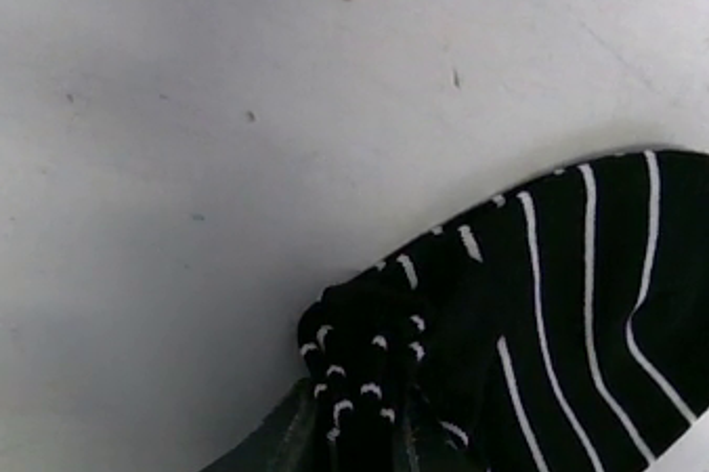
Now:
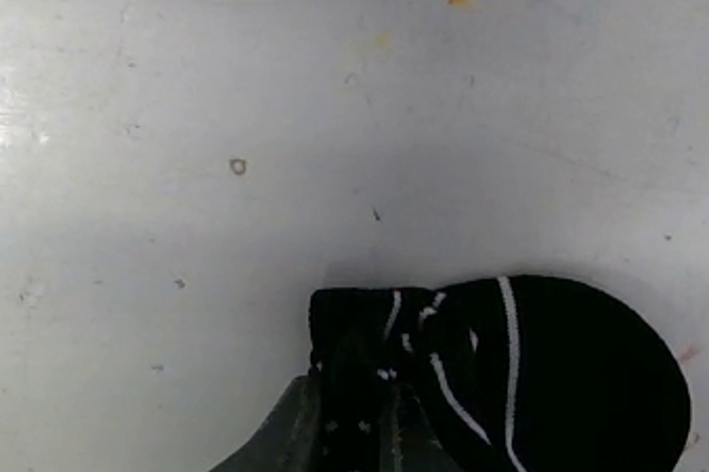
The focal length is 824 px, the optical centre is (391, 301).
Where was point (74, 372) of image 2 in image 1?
[103, 208]
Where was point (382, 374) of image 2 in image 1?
moved
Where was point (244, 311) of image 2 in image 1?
[305, 164]
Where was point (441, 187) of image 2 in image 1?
[518, 63]
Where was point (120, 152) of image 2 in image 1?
out of view
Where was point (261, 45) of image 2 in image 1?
out of view
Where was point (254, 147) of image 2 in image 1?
out of view
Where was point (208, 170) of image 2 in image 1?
out of view
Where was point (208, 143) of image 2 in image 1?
out of view
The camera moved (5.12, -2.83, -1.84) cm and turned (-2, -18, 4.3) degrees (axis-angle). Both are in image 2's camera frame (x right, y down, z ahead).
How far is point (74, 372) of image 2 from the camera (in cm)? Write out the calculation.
Same point in image 1: (103, 208)
Lens distortion: small
Without the rotation = (103, 208) rotated by (2, 18, -4.3) degrees = (365, 196)
Parallax in x = 365 − 74 = 291 px
Pixels from centre = 365 − 391 = -26 px
Depth = (focal length × move right − pixels from centre × move ahead) / parallax = (824 × 5.12 − (-26) × (-1.84)) / 291 = (4218.88 − 47.84) / 291 = 4171.04 / 291 = 14.3 cm
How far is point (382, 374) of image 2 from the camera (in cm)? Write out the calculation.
Same point in image 1: it moved, so can't triangulate
Estimated depth ≈ 14.7 cm
